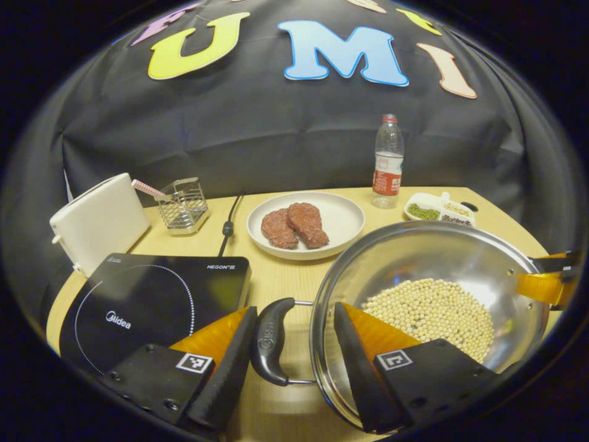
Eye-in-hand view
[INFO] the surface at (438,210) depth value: 35 cm
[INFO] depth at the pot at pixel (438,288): 19 cm
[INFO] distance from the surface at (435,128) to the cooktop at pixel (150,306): 77 cm
